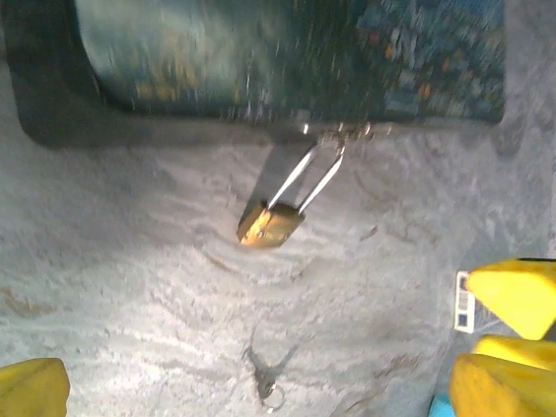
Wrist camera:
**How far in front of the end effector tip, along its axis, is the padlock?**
4.5 inches

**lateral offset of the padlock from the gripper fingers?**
Right by 0.3 inches

